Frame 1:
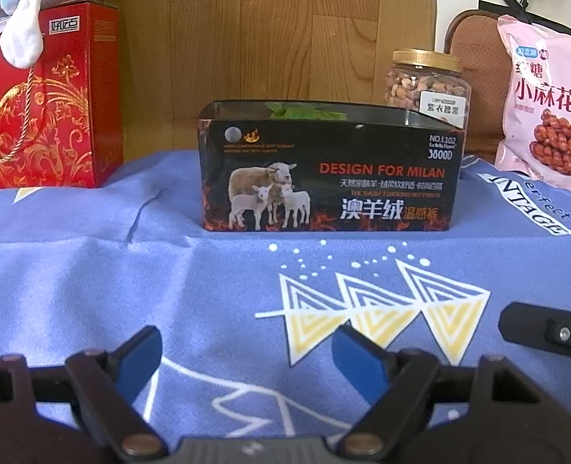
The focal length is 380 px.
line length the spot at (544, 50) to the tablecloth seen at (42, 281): 0.603 meters
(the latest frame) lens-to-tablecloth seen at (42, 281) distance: 0.197 meters
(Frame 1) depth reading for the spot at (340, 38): 0.431 meters
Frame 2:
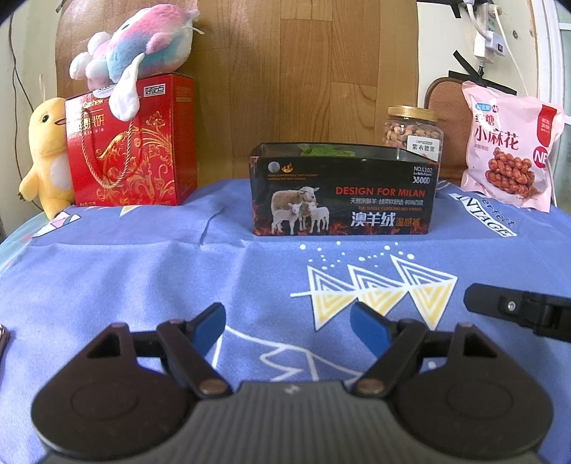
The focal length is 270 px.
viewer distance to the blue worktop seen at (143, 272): 0.210 meters
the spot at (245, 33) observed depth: 0.340 meters
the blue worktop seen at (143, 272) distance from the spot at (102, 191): 0.235 meters
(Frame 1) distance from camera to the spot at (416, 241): 0.265 meters
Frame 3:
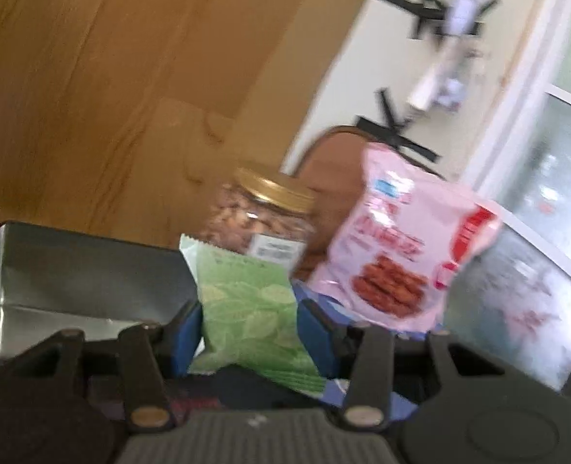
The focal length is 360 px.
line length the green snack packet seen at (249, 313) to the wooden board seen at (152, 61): 0.259 meters
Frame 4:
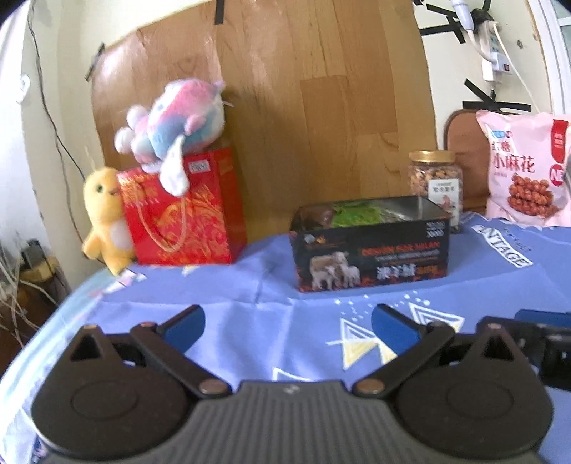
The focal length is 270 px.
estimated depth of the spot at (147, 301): 0.353 meters
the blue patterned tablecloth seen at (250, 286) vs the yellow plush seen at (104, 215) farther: the yellow plush
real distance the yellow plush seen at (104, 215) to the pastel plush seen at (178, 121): 0.245 meters
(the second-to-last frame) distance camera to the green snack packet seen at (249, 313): 0.146 meters
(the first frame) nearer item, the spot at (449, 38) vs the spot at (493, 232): the spot at (493, 232)
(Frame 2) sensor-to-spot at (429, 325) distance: 0.165 meters
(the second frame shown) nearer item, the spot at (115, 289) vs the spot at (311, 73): the spot at (115, 289)
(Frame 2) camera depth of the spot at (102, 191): 0.336 meters
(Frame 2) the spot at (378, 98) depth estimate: 0.416 meters
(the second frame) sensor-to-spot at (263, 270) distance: 0.220 meters
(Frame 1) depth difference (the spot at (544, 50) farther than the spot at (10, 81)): 0.092 meters
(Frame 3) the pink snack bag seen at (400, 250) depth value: 0.466 meters
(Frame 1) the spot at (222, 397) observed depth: 0.144 meters
